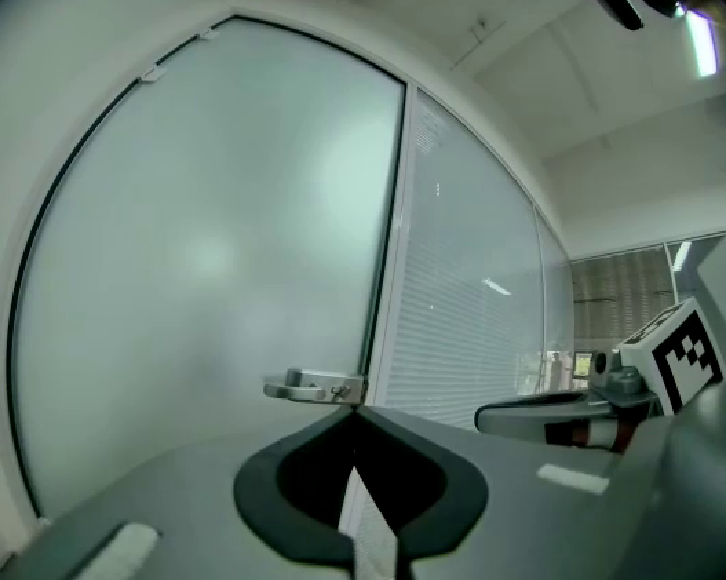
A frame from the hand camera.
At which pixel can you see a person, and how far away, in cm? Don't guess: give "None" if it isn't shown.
None
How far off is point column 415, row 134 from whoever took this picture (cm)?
around 66.2 cm
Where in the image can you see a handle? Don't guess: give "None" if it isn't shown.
column 312, row 389
